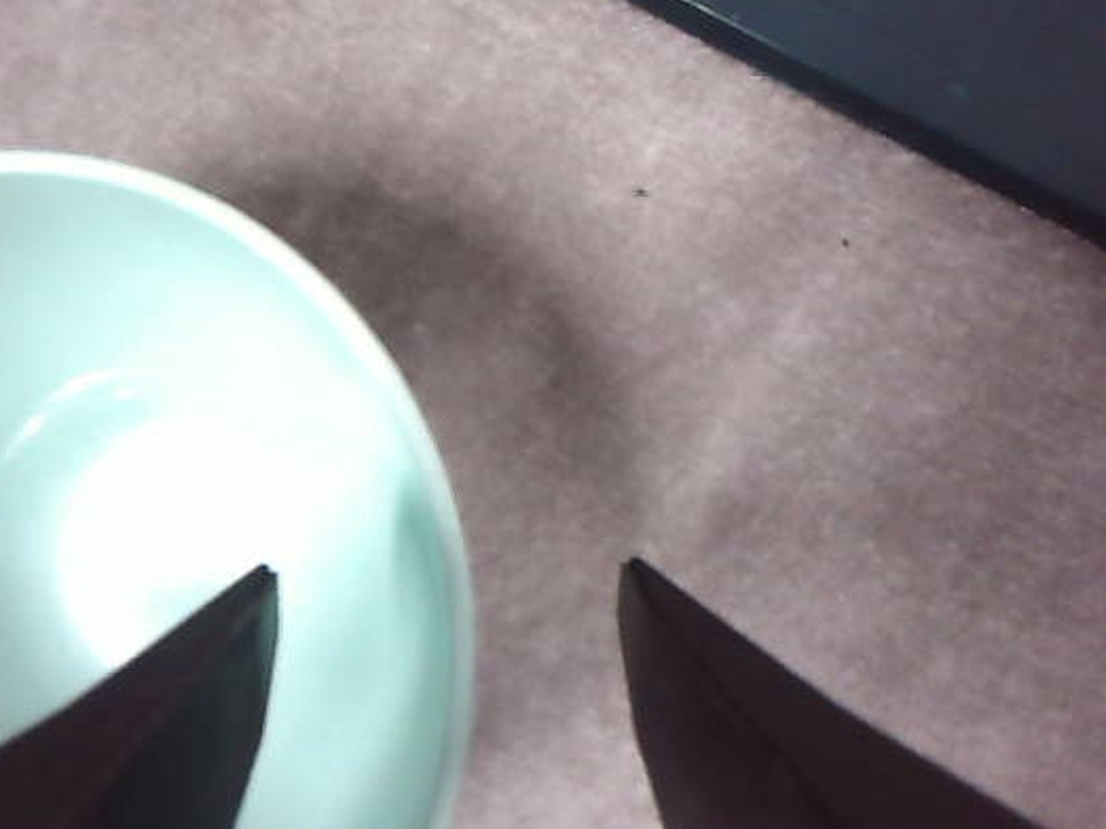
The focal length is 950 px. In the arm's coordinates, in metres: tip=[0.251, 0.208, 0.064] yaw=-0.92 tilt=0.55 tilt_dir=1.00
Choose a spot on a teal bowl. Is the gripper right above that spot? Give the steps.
Teal bowl: pixel (60, 394)
Spot straight below the gripper: (453, 594)
Offset right in the picture: about -0.073 m
Offset up in the picture: about 0.029 m
Picture right, in the arm's axes = (cos(yaw), sin(yaw)) = (cos(-0.92), sin(-0.92)) = (0.606, -0.796)
Picture up, in the arm's axes = (-sin(yaw), cos(yaw)) = (0.796, 0.606)
Move = offset right * picture right + offset up * picture up = -0.073 * (0.606, -0.796) + 0.029 * (0.796, 0.606) = (-0.021, 0.076) m
Target = tip + move = (0.251, 0.208) + (-0.021, 0.076) = (0.230, 0.284) m
Length of the move = sqrt((-0.021)^2 + 0.076^2) = 0.079 m
Lined up (within 0.02 m)? 0.079 >= 0.02, so no
